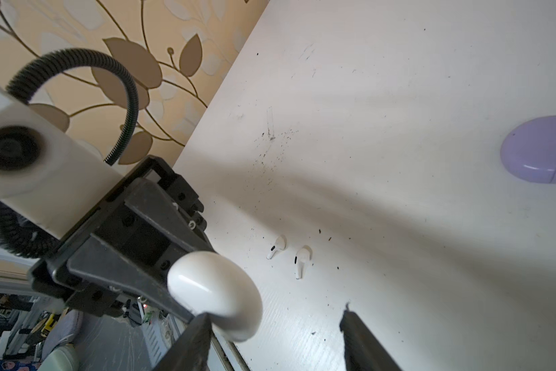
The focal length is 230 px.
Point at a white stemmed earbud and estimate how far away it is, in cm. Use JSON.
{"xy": [302, 257], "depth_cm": 26.2}
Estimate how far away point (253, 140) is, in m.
0.436
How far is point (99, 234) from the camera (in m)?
0.136
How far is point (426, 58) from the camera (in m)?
0.274
